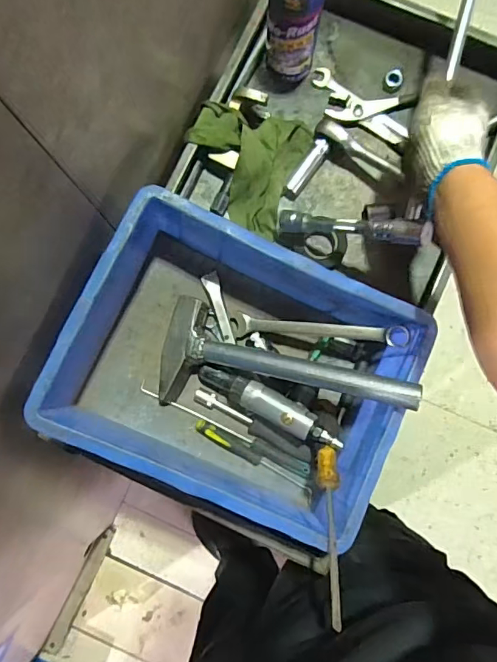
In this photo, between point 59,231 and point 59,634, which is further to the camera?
point 59,634

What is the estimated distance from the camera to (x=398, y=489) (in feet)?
4.22

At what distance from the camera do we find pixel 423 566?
0.52 meters

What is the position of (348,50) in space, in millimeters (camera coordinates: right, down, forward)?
(134, -377, 649)

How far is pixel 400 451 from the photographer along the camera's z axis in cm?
130.5

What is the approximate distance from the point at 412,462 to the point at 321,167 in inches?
36.71

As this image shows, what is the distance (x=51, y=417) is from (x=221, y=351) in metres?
0.19

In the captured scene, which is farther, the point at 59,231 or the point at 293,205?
the point at 293,205

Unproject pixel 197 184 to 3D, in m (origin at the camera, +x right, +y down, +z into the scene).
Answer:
(-0.068, -0.194, 0.641)

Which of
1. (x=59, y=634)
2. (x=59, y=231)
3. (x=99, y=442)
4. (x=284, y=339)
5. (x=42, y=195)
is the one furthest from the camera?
(x=59, y=634)

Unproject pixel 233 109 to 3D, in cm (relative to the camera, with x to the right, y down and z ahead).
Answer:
(-1.9, -28.0, 60.8)

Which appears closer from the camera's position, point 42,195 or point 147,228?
point 42,195

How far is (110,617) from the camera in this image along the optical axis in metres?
1.25

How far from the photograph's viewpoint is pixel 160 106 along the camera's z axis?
515 millimetres

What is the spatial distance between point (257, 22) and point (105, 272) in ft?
1.29

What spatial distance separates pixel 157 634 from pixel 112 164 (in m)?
1.24

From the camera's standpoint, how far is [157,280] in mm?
589

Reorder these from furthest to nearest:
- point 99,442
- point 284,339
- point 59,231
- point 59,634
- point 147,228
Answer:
point 59,634 → point 284,339 → point 147,228 → point 99,442 → point 59,231

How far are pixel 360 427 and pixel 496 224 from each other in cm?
26.2

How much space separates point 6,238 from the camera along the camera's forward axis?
35.3cm

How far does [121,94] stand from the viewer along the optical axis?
42.1cm

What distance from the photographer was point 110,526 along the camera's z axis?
1.27 metres

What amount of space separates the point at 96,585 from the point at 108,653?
0.17 metres
